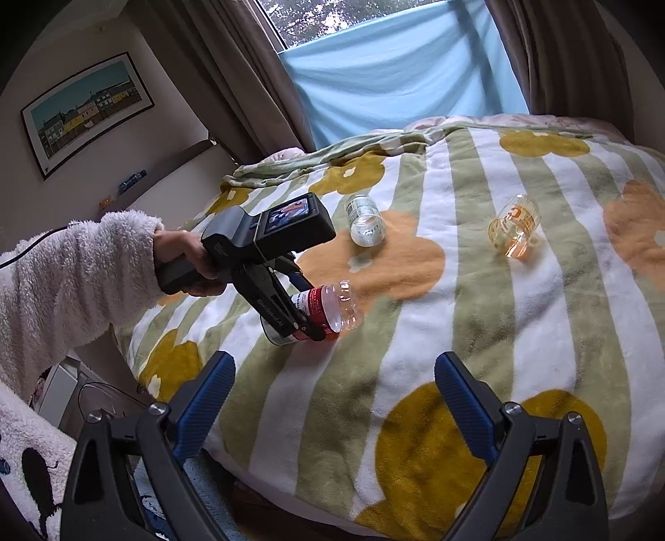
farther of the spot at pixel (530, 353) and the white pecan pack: No white pecan pack visible
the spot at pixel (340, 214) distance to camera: 562 millimetres
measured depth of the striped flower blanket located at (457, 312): 266 millimetres
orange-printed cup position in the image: (515, 227)
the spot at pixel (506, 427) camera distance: 60 millimetres
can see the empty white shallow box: No
